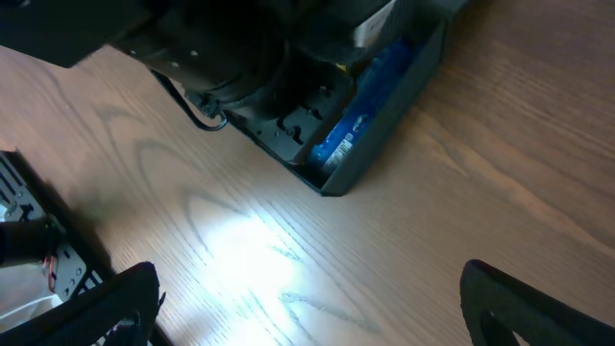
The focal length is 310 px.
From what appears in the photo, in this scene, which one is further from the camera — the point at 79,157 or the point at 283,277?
the point at 79,157

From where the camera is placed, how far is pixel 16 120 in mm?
560

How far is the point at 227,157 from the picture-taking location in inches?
15.79

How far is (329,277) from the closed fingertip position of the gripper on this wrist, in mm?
262

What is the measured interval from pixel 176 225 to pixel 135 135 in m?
0.152

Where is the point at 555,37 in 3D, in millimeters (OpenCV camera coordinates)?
(237, -126, 292)

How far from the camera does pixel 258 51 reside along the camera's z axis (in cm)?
14.6

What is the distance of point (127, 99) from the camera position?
0.472m

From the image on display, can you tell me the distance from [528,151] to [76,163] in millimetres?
613

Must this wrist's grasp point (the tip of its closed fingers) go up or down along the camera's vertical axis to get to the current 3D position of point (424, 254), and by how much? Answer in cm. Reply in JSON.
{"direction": "down", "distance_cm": 4.9}

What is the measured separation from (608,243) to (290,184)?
29.9cm

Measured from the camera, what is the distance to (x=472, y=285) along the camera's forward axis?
8.4cm

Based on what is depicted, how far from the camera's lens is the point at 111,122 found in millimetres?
478

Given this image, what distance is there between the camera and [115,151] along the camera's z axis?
18.47 inches

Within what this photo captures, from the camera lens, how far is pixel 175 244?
416 millimetres

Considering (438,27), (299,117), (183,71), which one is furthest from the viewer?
(438,27)

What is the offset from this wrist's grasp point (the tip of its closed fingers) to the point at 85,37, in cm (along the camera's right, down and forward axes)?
(-6.4, -7.4, -0.5)

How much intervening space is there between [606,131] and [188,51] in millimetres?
345

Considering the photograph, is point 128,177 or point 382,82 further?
point 128,177

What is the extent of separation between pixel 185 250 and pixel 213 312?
0.087 m

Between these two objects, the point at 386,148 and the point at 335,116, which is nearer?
the point at 335,116

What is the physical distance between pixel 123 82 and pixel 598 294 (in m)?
0.620

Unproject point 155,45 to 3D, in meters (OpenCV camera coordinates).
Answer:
(-0.055, -0.046, 0.114)

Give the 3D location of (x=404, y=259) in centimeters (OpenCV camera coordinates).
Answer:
(10.2, 9.0, 31.8)

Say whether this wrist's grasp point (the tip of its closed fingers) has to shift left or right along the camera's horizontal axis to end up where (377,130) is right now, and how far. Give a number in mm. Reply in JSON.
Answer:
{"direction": "right", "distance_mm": 68}

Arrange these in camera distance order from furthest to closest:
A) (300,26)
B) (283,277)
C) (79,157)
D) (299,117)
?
(79,157), (283,277), (299,117), (300,26)

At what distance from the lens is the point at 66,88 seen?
0.522 meters
